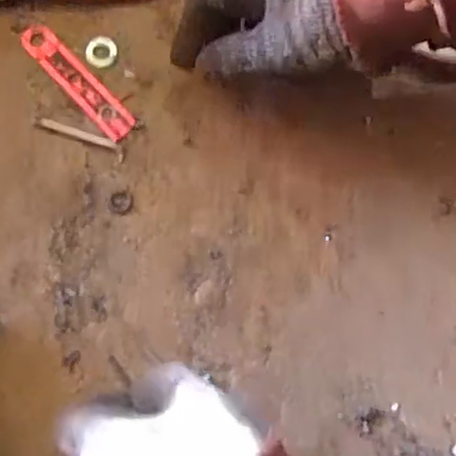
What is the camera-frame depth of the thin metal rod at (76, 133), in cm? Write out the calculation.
Edge pixels: (36, 121), (116, 146)
Actual span parallel to the image plane ~ 6.1 cm
Span in pixels = sqrt((116 - 36)**2 + (146 - 121)**2) = 84 px
Focal length ~ 670 px
Depth = focal length * actual span / span in pixels = 670 * 6.1 / 84 = 48.7 cm
